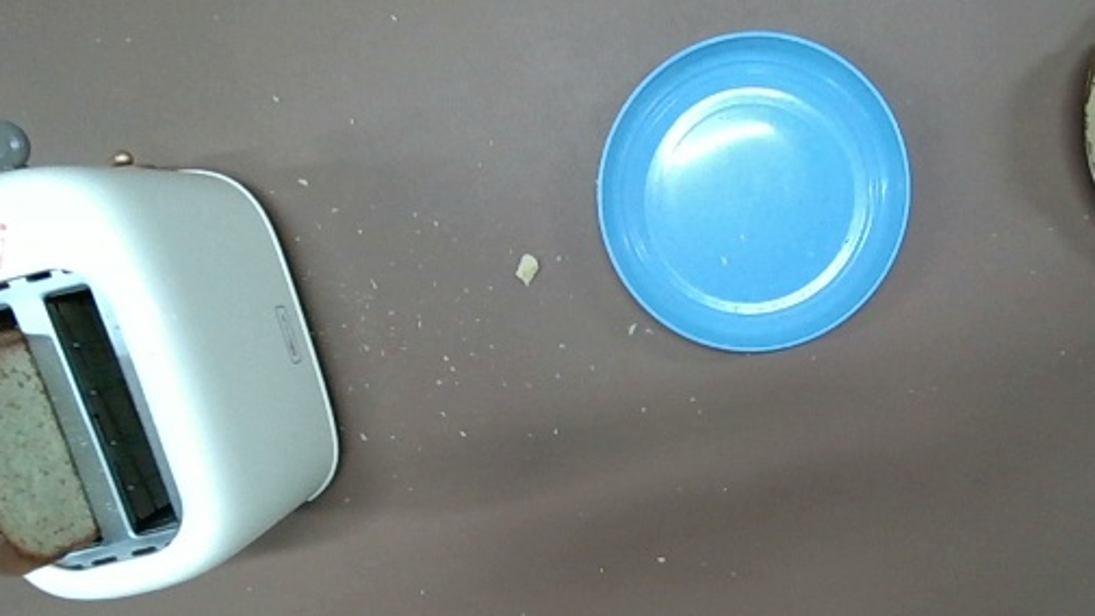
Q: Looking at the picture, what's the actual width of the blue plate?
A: Around 199 mm
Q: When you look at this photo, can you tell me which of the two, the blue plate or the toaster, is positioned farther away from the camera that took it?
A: The blue plate
